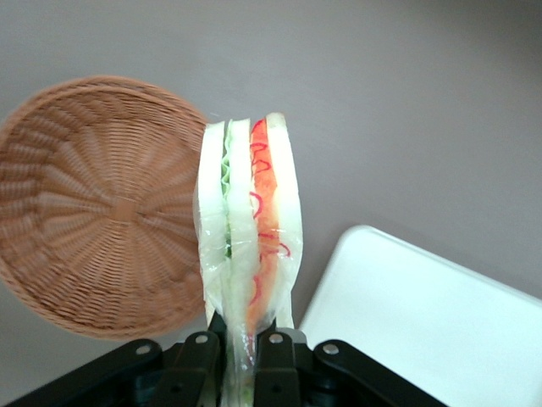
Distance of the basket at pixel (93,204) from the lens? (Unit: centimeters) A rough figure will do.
That's 40 cm.
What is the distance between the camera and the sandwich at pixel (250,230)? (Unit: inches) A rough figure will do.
About 5 in from the camera.
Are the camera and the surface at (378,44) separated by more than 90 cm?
no
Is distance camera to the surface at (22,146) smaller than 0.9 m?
yes
